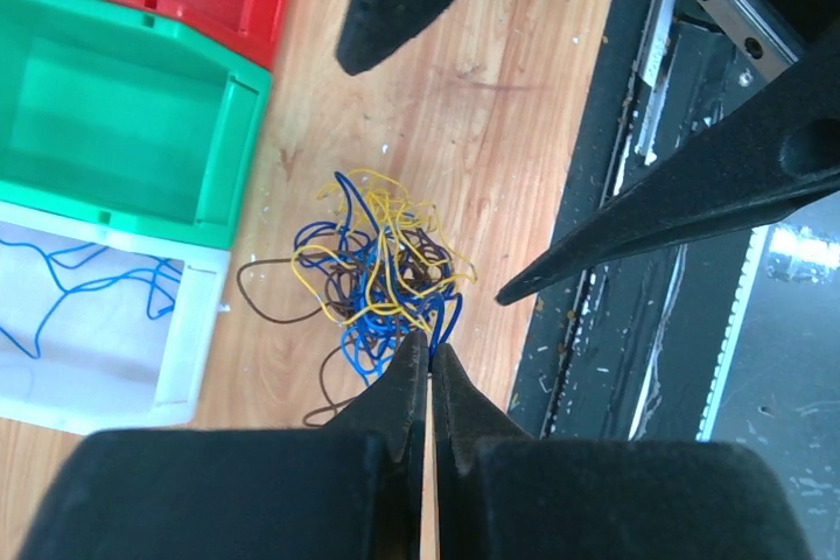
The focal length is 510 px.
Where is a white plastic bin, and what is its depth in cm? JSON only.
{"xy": [116, 376], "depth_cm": 35.9}
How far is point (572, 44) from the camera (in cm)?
37.5
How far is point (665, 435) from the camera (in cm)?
39.7
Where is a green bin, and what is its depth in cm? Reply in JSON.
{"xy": [95, 107], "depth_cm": 34.9}
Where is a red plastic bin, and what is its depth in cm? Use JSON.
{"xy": [232, 26], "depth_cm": 31.6}
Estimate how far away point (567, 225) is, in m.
0.389
